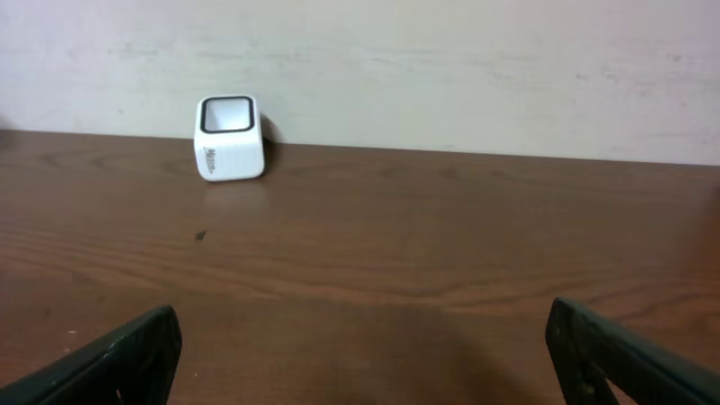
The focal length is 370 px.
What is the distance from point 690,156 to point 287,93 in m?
0.63

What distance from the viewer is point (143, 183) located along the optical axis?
0.49 m

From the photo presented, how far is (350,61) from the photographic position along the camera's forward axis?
52.9cm

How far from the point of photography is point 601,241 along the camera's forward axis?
0.40 metres

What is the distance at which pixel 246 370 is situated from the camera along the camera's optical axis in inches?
10.26

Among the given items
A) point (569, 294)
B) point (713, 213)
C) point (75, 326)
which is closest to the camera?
point (75, 326)

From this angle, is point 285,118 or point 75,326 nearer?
point 75,326

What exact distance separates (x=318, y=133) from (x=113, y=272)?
1.149 ft

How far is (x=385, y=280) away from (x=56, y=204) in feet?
1.35

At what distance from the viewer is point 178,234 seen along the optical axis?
0.40m

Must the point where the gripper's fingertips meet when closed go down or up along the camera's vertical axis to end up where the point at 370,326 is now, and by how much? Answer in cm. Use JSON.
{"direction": "down", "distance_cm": 6.7}

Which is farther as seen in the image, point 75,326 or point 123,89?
point 123,89

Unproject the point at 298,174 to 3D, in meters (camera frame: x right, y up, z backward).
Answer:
(-0.081, 0.037, -0.513)

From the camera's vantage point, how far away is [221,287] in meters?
0.33

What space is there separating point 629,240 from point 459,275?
21.4 cm

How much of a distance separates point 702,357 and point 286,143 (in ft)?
1.80

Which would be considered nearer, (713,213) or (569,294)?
(569,294)

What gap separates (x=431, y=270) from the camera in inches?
13.93

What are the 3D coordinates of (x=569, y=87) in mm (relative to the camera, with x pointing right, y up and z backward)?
(306, 164, -521)

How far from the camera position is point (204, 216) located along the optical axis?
42.5 centimetres

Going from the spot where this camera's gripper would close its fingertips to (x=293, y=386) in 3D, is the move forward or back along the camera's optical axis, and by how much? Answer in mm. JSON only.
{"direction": "forward", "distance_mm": 157}

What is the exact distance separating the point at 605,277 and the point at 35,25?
82.3cm

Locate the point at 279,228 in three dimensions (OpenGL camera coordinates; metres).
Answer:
(-0.086, -0.031, -0.406)

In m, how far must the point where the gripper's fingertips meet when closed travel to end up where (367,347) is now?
0.20

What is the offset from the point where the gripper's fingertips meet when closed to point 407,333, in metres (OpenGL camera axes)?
(0.041, -0.071, -0.196)

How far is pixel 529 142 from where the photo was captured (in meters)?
0.57

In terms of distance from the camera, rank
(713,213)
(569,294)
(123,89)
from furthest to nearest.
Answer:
(123,89) → (713,213) → (569,294)
